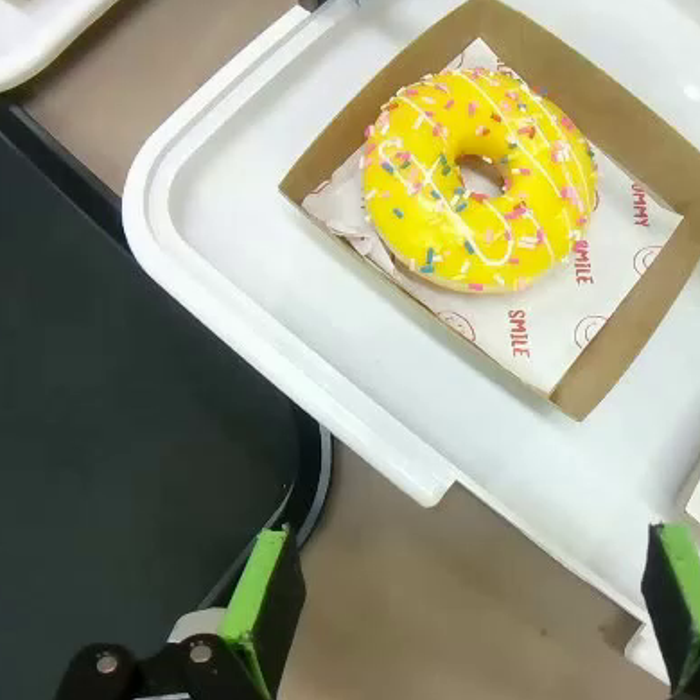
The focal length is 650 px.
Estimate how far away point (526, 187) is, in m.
0.240
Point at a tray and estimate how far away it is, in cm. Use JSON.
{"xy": [214, 232], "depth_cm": 24.8}
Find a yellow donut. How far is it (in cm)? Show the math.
Pixel: (469, 241)
Edge pixels: (393, 100), (556, 262)
Size in the image = √((556 − 393)² + (262 − 100)²) = 230 px
True size ≈ 8.9 cm
Distance = focal length × true size ÷ size in the image = 650 × 8.9 ÷ 230 = 25.2 cm
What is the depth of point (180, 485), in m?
0.241
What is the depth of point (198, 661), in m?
0.088
